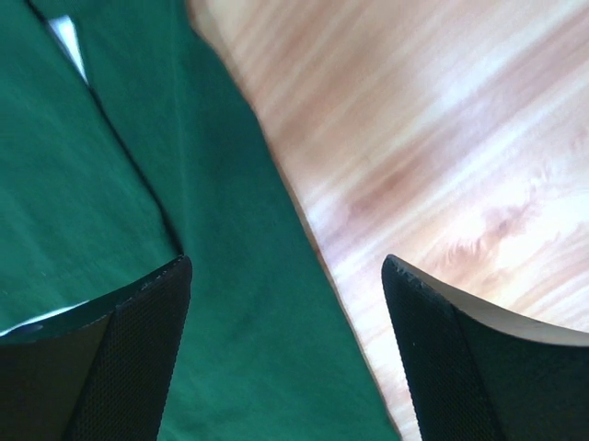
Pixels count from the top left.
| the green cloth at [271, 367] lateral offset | left: 1.2 centimetres |
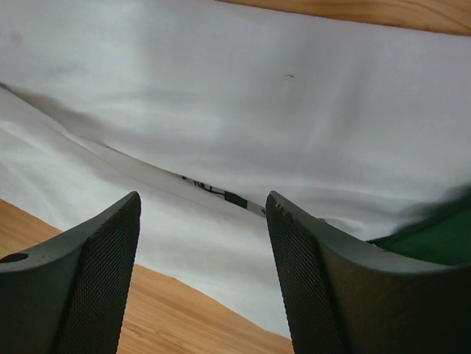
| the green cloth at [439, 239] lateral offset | right: 12.0 centimetres |
